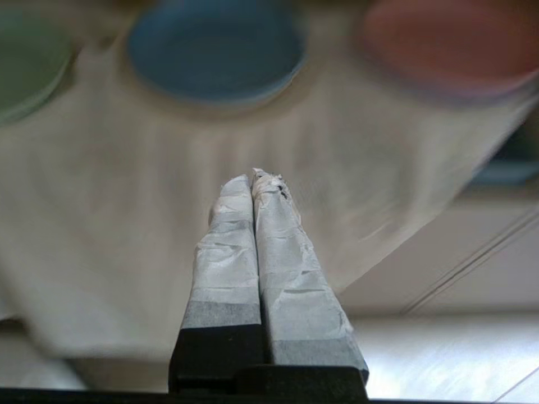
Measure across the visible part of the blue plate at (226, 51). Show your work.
Actual size ≈ 18.8 cm
Edges: (127, 51), (304, 51)
Apparent size = 304 - 127 = 177 px
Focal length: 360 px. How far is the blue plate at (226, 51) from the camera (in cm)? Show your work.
Depth = focal length * actual size / apparent size = 360 * 18.8 / 177 = 38.2 cm
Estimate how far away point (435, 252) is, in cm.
55.1
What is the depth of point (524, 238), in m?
0.513
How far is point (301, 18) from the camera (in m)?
0.419
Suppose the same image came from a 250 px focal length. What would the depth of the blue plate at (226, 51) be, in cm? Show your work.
Depth = focal length * actual size / apparent size = 250 * 18.8 / 177 = 26.6 cm
